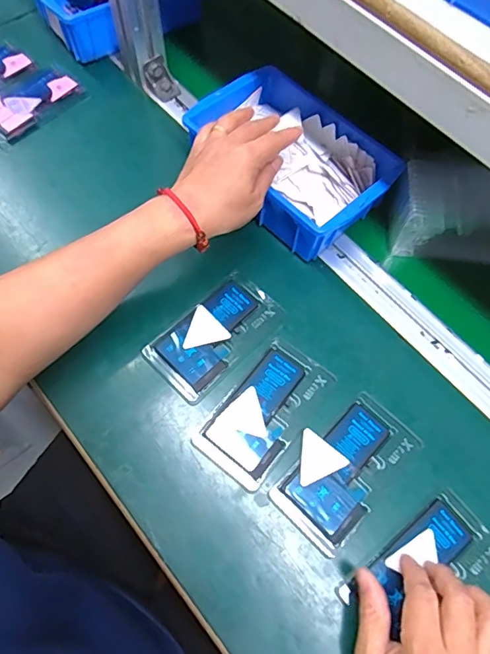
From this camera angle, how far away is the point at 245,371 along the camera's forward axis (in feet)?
1.42

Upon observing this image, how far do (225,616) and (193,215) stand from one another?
0.32 m

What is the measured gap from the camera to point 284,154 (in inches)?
19.21

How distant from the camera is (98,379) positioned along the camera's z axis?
43.7 cm

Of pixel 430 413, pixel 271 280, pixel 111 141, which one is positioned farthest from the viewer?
pixel 111 141

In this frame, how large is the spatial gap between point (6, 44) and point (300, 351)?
1.772ft

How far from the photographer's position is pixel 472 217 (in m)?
0.45

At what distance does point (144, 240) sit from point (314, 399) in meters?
0.20

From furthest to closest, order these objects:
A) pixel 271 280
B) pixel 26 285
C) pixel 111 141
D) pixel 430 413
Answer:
pixel 111 141 → pixel 271 280 → pixel 430 413 → pixel 26 285

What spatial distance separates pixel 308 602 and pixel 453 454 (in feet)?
0.58

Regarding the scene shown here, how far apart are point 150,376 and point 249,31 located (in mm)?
558

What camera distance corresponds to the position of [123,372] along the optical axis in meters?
0.44

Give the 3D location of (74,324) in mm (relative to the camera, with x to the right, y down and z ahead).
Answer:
(-140, -2, 387)

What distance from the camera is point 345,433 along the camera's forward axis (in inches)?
16.26

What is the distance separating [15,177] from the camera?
52.0 cm

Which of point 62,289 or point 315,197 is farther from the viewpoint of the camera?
point 315,197

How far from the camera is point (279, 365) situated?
1.431ft

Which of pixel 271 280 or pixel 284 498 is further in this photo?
pixel 271 280

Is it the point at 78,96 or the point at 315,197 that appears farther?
the point at 78,96

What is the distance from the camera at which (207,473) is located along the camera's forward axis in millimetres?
402

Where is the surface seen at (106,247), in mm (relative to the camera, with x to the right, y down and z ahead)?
(-110, -64, 377)

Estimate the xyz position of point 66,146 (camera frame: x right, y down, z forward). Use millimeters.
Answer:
(-203, -205, 537)

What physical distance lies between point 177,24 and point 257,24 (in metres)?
0.14
